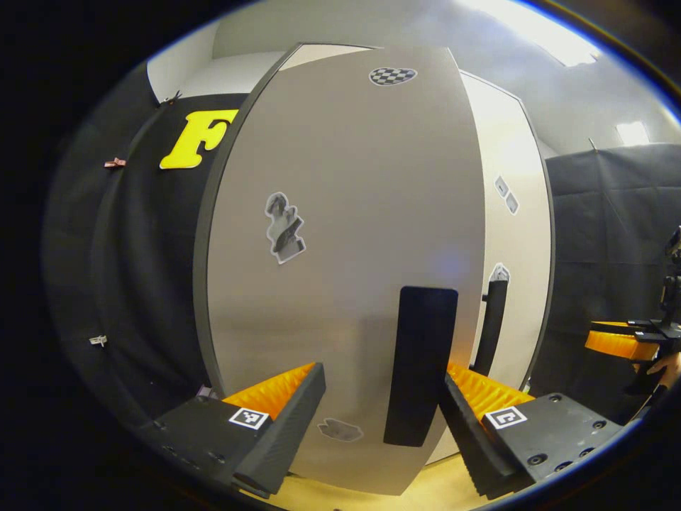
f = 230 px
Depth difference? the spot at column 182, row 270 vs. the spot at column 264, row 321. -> 47.2 cm
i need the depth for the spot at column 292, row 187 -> 17.8 cm
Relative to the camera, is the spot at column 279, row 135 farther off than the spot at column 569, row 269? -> no
